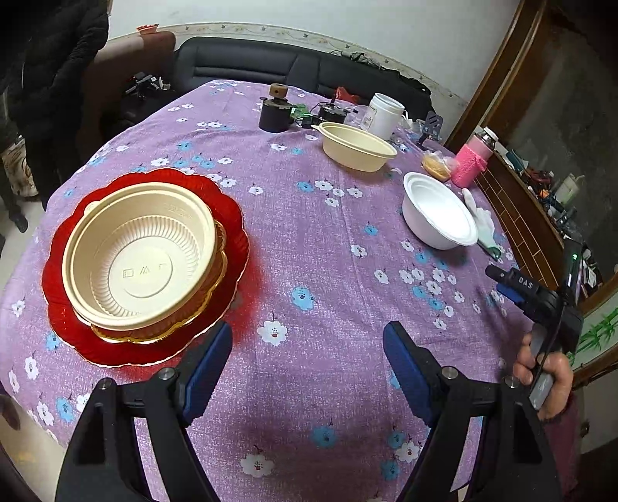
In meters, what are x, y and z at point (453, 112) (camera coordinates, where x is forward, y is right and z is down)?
(1.371, 1.167, -1.187)

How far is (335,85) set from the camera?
1178mm

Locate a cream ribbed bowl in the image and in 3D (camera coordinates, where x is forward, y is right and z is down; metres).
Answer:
(143,255), at (0.193, -0.162, -0.005)

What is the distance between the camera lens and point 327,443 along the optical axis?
15.2 cm

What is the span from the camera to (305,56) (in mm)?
1061

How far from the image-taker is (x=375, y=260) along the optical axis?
28.2cm

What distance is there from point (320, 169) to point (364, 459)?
384 millimetres

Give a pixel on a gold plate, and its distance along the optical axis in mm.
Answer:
[174,328], 148 mm

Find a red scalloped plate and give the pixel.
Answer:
(232, 216)

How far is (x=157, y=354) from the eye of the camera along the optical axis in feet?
0.41

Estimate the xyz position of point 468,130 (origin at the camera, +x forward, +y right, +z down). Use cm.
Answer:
(123.7, 115.9, -94.2)

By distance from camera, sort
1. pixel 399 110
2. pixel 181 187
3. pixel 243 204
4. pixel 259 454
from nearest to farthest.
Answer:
pixel 259 454 → pixel 181 187 → pixel 243 204 → pixel 399 110

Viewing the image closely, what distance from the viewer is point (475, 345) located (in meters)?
0.25

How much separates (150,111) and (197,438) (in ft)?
4.61

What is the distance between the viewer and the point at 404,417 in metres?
0.18

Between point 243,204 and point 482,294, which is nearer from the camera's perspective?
point 243,204

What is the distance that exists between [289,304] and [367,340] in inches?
3.28

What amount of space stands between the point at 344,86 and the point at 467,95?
1082 millimetres

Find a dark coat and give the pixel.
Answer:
(46, 77)

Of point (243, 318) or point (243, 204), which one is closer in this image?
point (243, 318)

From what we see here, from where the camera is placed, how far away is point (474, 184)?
533 millimetres
